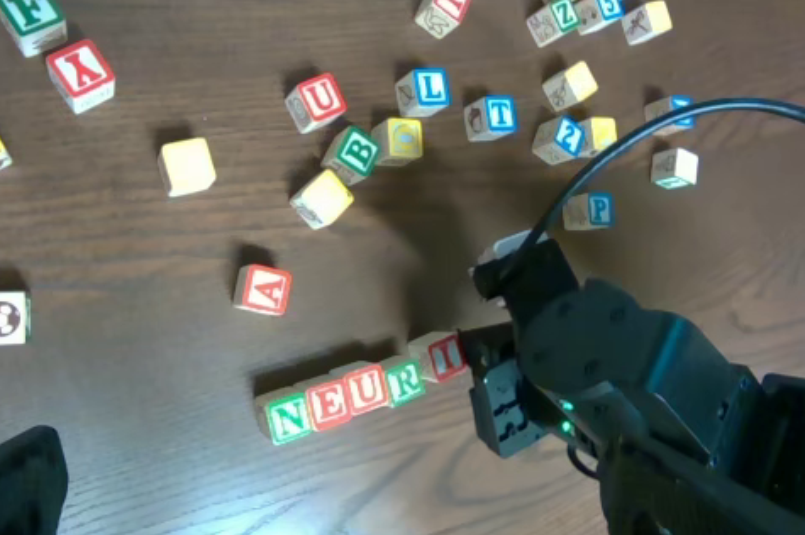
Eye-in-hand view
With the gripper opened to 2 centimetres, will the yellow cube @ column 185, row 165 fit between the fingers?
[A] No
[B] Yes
A

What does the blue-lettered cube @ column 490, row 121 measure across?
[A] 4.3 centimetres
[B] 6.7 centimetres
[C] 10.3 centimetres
A

